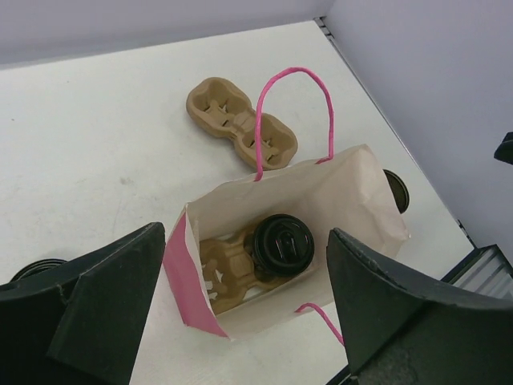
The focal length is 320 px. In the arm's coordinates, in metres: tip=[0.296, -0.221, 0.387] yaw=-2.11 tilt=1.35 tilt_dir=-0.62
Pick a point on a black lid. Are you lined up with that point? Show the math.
Black lid: at (282, 238)
Going straight down, the gripper lands at: (200, 277)
Error right in the image ~ 0.128 m
Error up in the image ~ 0.086 m
Image right, in the arm's axes = (cos(yaw), sin(yaw)) = (cos(-2.11), sin(-2.11)) = (-0.513, -0.858)
Image up, in the arm's axes = (-sin(yaw), cos(yaw)) = (0.858, -0.513)
Move = error right * image right + error up * image up = 0.128 * (-0.513, -0.858) + 0.086 * (0.858, -0.513) = (0.008, -0.154) m
New position = tip + move = (0.296, -0.221) + (0.008, -0.154) = (0.304, -0.375) m
Length of the move = sqrt(0.008**2 + (-0.154)**2) = 0.154 m
Lined up (within 0.02 m)? 0.154 >= 0.02, so no
